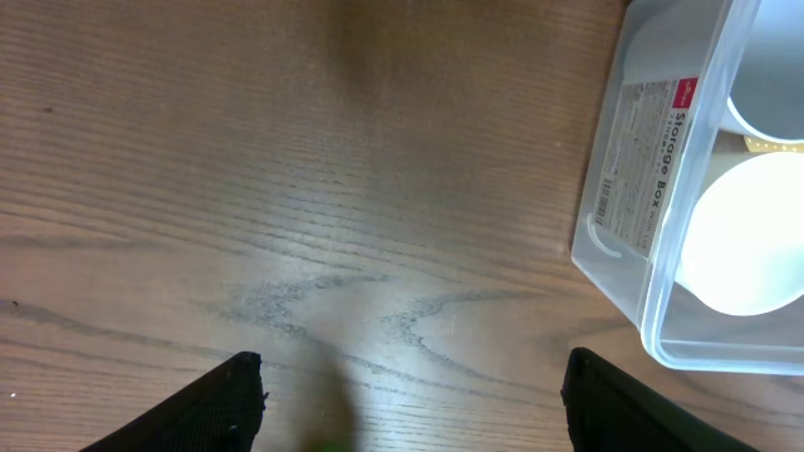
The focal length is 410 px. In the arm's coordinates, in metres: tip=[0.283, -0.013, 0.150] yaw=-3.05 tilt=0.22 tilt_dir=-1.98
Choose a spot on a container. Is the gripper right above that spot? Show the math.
Container: pixel (685, 37)
Where the gripper would land: (375, 212)
Offset right in the image ≈ 0.133 m
Offset up in the image ≈ 0.093 m
Image right, in the arm's axes = (cos(yaw), sin(yaw)) = (cos(-3.05), sin(-3.05)) = (-0.996, -0.091)
Image up, in the arm's axes = (-sin(yaw), cos(yaw)) = (0.091, -0.996)
Move = offset right × image right + offset up × image up = 0.133 × (-0.996, -0.091) + 0.093 × (0.091, -0.996) = (-0.124, -0.105) m
Goal = tip + move = (0.283, -0.013) + (-0.124, -0.105) = (0.159, -0.118) m
Distance to move = √((-0.124)² + (-0.105)²) = 0.162 m
Lined up (within 0.02 m)? 0.162 ≥ 0.02, so no
